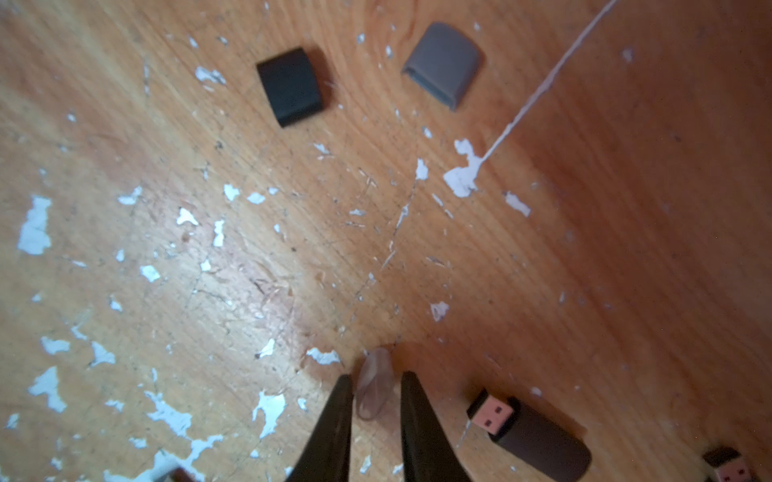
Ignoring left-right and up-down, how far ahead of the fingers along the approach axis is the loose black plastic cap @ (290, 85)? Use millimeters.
24 millimeters
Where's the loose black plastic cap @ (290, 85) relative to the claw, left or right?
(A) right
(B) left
(B)
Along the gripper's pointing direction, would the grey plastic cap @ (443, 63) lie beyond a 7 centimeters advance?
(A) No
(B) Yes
(A)
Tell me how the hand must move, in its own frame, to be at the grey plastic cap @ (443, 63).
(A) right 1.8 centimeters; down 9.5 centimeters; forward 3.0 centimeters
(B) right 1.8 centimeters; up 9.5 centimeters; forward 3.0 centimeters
(B)
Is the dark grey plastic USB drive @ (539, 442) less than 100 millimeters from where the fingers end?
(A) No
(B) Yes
(B)
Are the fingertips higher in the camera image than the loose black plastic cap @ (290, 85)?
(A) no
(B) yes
(A)
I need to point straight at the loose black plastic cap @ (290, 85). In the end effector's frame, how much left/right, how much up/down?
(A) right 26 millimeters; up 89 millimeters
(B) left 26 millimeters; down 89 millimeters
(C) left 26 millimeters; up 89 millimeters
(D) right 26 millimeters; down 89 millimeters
(C)
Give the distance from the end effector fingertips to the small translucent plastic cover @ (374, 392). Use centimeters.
0.3 centimeters
